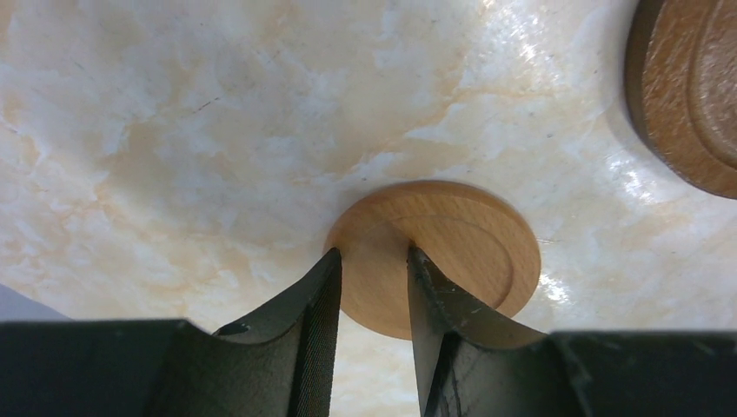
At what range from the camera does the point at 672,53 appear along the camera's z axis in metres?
0.095

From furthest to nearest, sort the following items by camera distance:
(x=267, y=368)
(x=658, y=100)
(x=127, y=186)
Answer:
(x=127, y=186)
(x=658, y=100)
(x=267, y=368)

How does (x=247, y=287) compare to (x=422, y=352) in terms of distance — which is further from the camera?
(x=247, y=287)

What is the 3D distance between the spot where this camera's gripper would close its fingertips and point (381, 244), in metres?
0.006

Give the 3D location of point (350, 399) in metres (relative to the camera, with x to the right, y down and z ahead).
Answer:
(-0.015, 0.122, 0.239)

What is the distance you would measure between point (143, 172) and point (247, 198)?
41 millimetres

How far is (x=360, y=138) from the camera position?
128 millimetres

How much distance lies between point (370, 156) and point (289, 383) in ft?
0.292

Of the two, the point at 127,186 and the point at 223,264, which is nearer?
the point at 127,186

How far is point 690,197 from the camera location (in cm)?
13.2

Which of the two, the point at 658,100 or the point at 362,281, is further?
the point at 362,281

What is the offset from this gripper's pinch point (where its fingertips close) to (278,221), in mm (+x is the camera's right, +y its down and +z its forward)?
(-39, -14, 4)

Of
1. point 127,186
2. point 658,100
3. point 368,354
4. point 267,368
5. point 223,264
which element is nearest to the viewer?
point 267,368

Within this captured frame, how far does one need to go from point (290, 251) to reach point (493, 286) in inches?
3.45

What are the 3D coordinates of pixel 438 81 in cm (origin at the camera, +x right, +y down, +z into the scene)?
(1.9, -3.9, 11.5)

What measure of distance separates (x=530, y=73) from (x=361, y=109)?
2.06 inches

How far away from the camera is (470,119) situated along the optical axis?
0.121m

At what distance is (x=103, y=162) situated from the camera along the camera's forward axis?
0.468 ft

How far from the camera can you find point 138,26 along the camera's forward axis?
112 millimetres

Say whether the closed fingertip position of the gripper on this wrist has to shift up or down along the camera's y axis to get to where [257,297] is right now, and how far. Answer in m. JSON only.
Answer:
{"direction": "down", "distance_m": 0.024}

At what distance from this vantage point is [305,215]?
151mm

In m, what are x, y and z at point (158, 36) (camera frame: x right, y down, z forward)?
(-0.066, -0.052, 0.113)

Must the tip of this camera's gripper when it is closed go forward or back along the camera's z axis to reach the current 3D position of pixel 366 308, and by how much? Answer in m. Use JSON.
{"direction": "forward", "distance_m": 0.023}

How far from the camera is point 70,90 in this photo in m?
0.126

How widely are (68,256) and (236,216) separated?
9.5cm

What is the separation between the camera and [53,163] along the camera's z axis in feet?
0.476

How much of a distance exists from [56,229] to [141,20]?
0.373 feet
